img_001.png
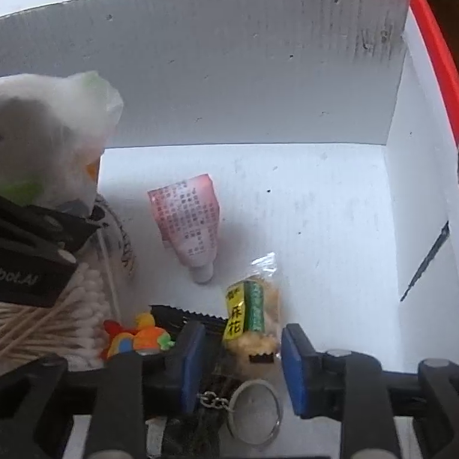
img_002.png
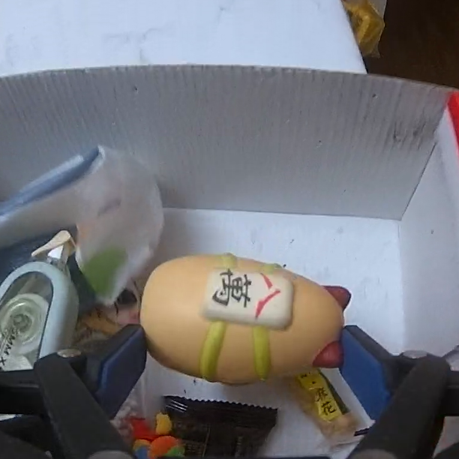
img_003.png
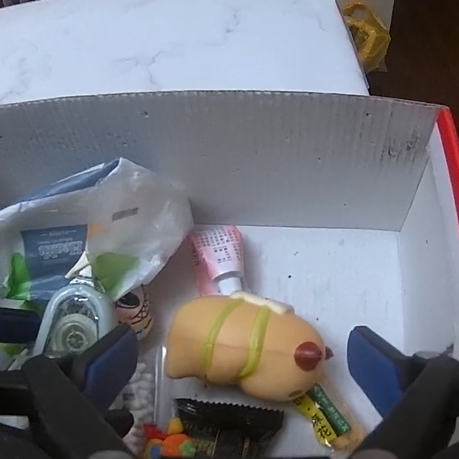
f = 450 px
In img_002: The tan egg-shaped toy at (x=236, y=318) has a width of 4 centimeters.
